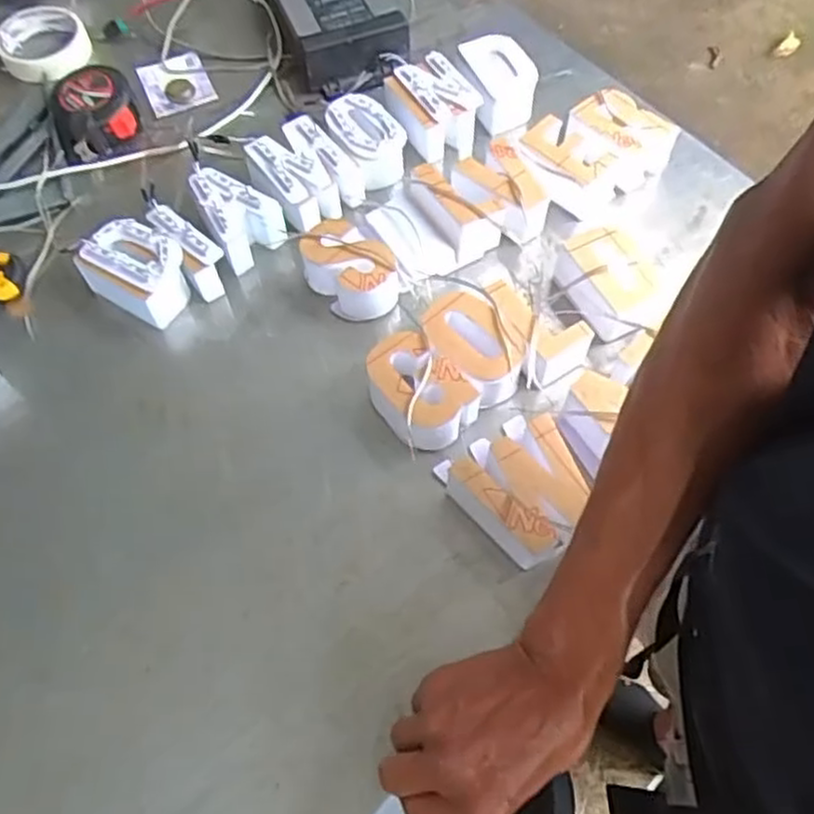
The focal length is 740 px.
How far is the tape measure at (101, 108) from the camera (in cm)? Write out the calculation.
Edges: (78, 69), (109, 156)
Actual span: about 9.0 cm
Apparent span = sqrt((109 - 78)^2 + (156 - 69)^2) = 92 px
Depth = focal length * actual span / apparent span = 740 * 9.0 / 92 = 72.4 cm
